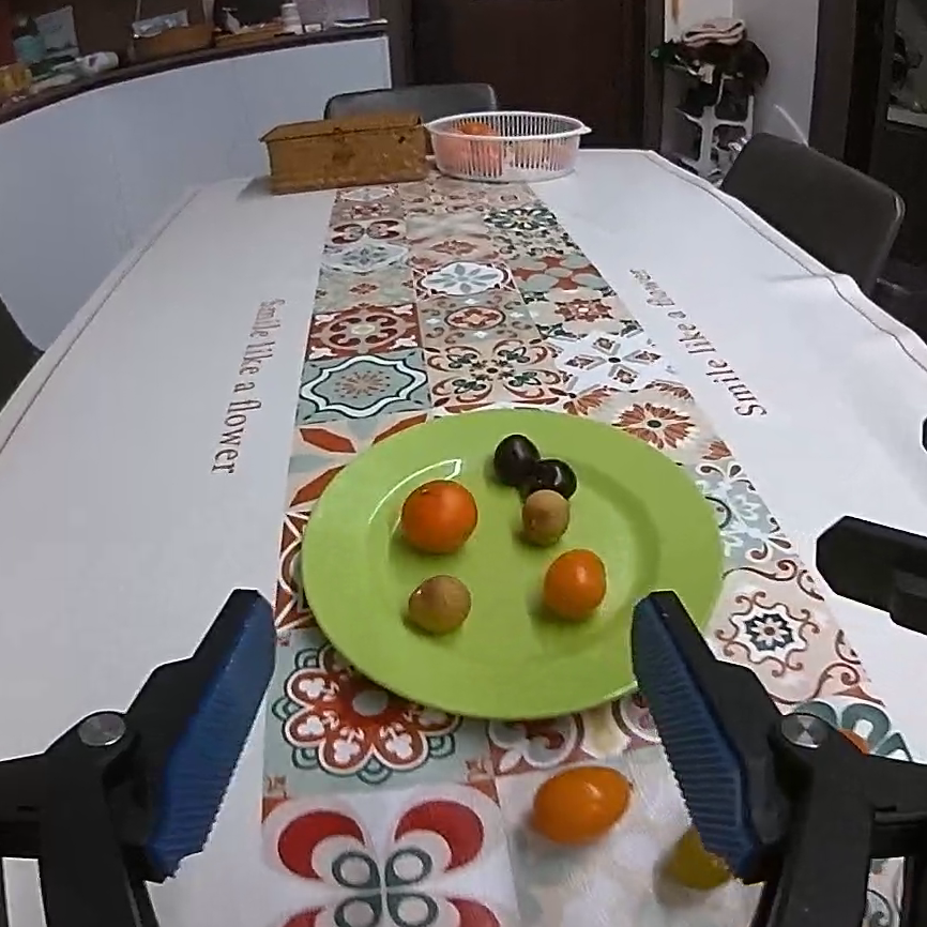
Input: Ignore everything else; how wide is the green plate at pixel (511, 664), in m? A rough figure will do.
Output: Probably around 0.21 metres.
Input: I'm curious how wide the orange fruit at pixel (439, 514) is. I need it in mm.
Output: 39 millimetres wide.
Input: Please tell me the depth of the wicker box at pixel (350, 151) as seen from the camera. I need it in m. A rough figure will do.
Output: Somewhere near 0.96 metres.
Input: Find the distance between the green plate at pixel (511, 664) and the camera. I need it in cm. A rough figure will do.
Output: 28 centimetres, roughly.
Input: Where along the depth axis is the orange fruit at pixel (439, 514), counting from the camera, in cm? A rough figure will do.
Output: Roughly 33 centimetres.
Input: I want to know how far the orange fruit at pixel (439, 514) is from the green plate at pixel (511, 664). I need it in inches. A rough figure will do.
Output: My estimate is 3 inches.
